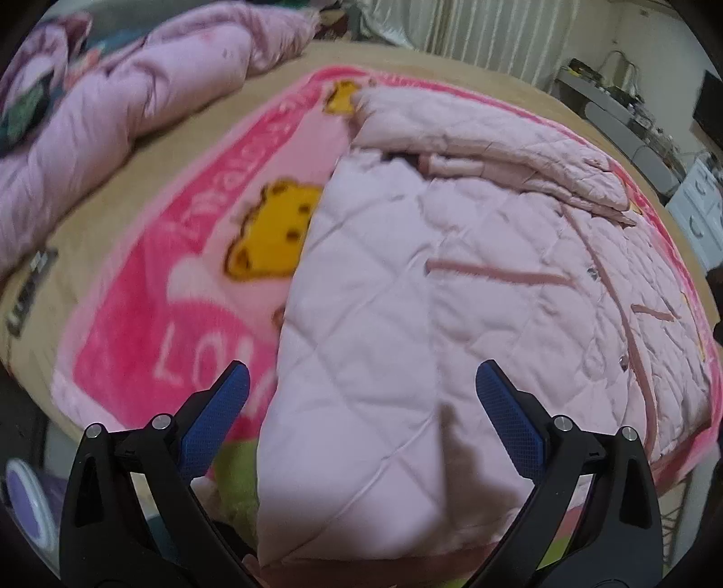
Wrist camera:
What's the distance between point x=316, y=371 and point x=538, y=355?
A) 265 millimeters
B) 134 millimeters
B
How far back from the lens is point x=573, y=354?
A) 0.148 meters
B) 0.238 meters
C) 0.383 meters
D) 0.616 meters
A
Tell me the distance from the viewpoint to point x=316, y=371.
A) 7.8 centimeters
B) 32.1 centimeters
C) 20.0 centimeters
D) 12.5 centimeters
D
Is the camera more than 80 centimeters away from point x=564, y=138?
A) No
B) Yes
A
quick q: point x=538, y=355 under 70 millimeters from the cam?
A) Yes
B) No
B
